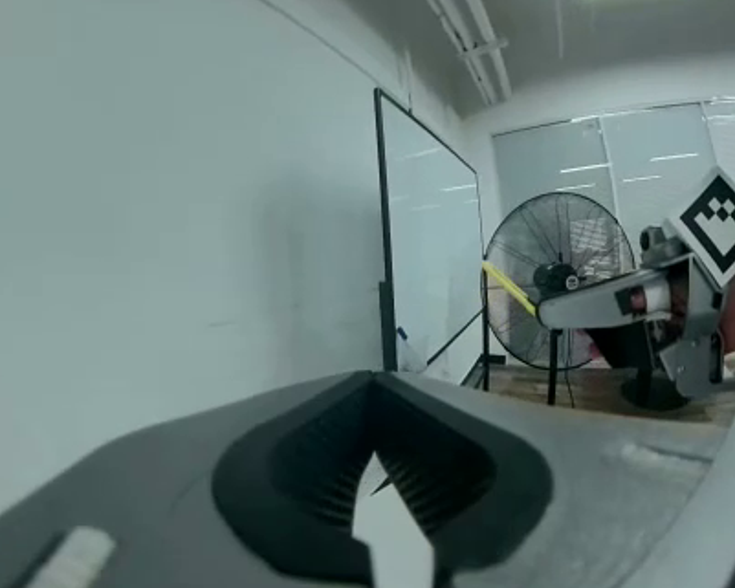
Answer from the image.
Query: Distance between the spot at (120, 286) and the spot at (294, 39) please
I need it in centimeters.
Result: 100.0 centimeters
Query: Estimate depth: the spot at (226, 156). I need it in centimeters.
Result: 62.8 centimeters
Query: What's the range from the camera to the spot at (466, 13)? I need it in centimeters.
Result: 116.8 centimeters
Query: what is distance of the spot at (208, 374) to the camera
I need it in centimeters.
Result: 64.4 centimeters
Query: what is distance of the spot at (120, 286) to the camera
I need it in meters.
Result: 0.470 meters
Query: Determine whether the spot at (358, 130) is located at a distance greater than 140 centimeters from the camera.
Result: nope
